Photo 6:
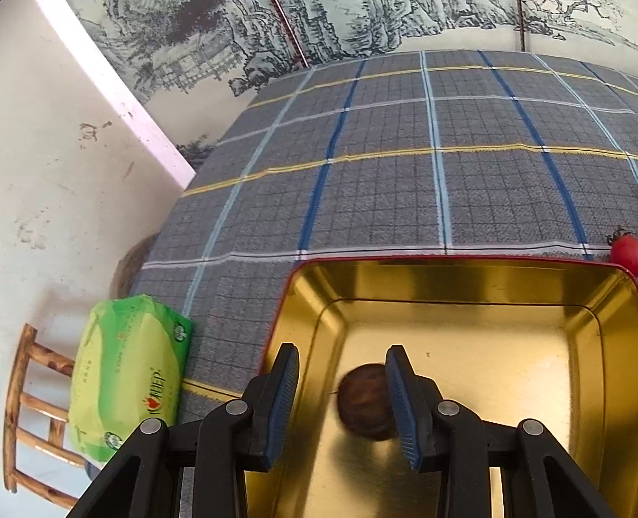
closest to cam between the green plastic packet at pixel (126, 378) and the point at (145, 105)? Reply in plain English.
Pretty sure it's the green plastic packet at pixel (126, 378).
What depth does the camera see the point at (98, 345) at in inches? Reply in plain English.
Around 6.2 inches.
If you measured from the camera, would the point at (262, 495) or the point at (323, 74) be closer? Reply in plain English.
The point at (262, 495), it seems.
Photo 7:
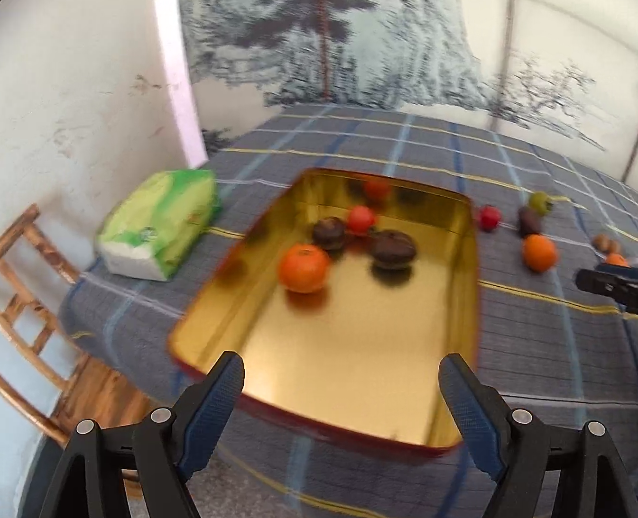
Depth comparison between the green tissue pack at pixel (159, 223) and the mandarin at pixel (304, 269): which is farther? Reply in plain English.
It's the green tissue pack.
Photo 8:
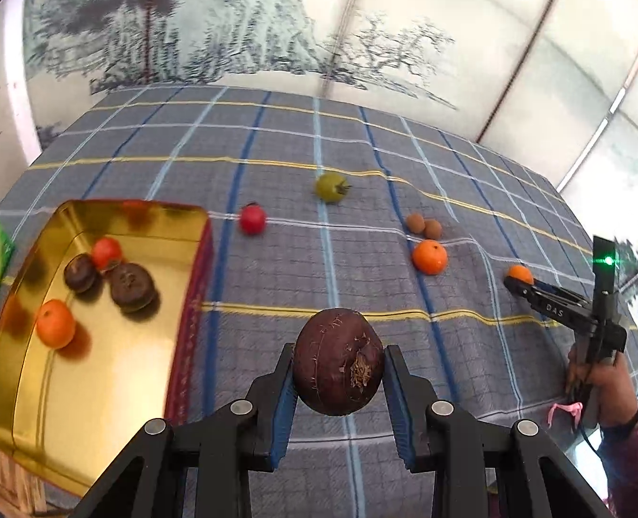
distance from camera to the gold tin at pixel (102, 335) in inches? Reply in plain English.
7.5 inches, roughly.
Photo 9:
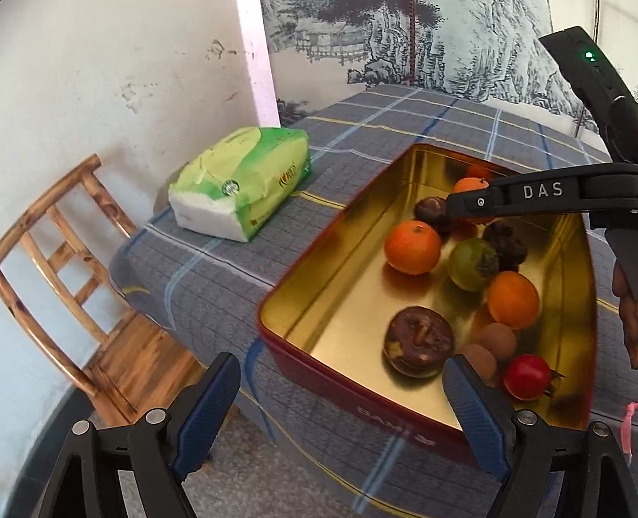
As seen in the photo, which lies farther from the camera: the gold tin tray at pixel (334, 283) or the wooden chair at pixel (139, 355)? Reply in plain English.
The wooden chair lies farther out.
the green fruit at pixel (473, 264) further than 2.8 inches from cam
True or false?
true
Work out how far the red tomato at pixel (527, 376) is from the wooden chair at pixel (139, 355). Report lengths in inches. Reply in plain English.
Around 26.7 inches.
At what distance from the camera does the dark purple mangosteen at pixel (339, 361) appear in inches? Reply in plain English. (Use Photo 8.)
About 3.6 inches from the camera.
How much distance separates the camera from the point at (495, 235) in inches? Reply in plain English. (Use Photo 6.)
Close to 6.6 inches.
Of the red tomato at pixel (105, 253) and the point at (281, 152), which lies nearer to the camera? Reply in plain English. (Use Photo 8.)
I'd say the red tomato at pixel (105, 253).
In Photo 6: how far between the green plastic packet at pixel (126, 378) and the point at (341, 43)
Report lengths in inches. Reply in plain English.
26.2 inches or so.
